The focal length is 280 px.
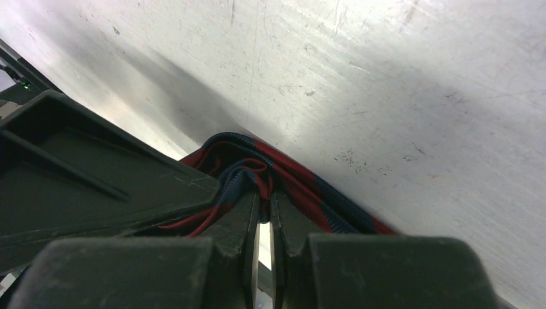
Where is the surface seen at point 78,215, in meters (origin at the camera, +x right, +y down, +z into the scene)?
(-0.070, 0.022, 0.100)

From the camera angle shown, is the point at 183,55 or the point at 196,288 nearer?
the point at 196,288

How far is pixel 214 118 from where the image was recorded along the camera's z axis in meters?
0.147

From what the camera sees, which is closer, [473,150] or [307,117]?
[473,150]

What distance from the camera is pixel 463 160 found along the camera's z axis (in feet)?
0.242

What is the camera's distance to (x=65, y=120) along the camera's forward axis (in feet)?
0.387

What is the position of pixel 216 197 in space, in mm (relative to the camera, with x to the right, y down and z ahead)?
(-24, 19, 122)

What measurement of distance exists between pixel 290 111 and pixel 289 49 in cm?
2.5

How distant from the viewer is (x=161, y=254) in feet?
0.105

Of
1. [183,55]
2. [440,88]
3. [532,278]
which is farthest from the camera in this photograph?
[183,55]

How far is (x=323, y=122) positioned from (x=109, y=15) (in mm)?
125

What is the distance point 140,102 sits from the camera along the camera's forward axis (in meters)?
0.203

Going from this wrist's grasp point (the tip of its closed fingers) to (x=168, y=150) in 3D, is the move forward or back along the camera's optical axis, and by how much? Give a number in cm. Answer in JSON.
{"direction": "forward", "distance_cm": 9.6}

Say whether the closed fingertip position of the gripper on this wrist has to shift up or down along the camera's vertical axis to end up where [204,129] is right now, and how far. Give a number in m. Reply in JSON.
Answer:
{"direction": "up", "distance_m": 0.033}

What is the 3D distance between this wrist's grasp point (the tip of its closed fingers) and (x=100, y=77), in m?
0.173

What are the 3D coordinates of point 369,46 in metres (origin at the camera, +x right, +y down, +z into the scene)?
(0.024, -0.027, 0.069)

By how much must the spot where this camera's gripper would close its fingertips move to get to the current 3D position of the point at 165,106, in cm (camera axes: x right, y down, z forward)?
(-6.4, -4.9, 2.9)

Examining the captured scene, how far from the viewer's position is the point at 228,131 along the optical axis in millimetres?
147

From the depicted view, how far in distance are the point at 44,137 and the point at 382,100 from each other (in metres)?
0.130

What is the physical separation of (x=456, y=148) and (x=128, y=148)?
12.1 centimetres

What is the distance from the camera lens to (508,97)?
58mm

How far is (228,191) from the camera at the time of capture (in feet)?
0.417

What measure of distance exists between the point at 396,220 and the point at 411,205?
0.54 inches

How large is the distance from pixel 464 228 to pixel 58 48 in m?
0.316

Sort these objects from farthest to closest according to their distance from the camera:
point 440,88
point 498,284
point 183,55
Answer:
point 183,55, point 440,88, point 498,284

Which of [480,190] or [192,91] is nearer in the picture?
[480,190]

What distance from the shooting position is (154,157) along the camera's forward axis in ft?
0.396
